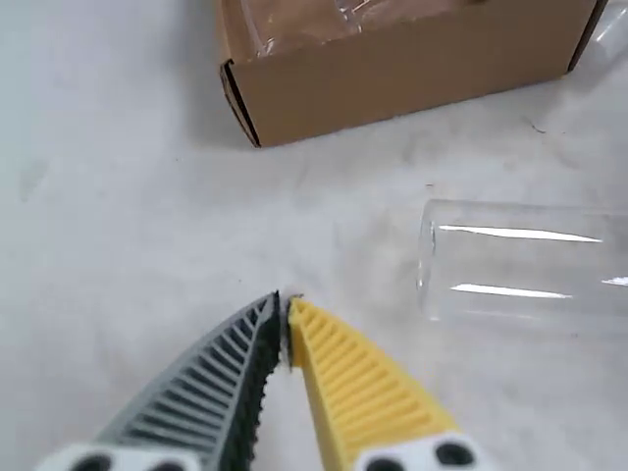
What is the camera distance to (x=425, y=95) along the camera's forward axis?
0.672ft

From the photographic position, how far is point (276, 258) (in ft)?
0.633

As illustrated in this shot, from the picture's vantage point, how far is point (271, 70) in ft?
0.580

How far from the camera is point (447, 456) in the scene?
8.1 centimetres

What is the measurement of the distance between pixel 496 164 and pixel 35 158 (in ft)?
0.797

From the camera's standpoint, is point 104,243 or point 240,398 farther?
point 104,243

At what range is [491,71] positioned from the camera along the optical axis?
7.91 inches

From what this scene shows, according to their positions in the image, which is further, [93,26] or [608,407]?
[93,26]

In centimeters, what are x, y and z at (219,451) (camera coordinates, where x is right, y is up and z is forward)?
(-1.8, -3.9, 8.0)

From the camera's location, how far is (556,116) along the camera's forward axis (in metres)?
0.200

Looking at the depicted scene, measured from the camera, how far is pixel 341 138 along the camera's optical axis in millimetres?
211

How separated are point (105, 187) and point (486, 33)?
7.54 inches

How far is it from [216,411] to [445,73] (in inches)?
6.60

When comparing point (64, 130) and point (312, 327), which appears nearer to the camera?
point (312, 327)

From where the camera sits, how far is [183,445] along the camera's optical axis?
0.272 feet

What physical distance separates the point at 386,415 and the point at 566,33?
0.609 feet

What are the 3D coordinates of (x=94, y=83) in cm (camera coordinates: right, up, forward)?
(-13.4, 9.2, 26.8)
